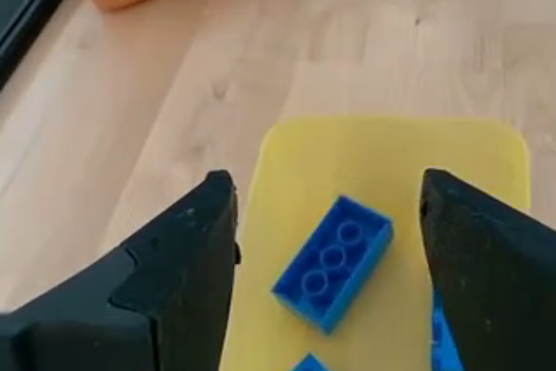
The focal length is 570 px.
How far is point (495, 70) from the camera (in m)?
0.365
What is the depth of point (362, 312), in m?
0.287
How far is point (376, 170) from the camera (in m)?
0.307
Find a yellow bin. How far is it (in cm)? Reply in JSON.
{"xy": [357, 156], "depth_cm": 30.1}
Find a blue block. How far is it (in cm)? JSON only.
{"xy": [331, 268], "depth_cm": 28.2}
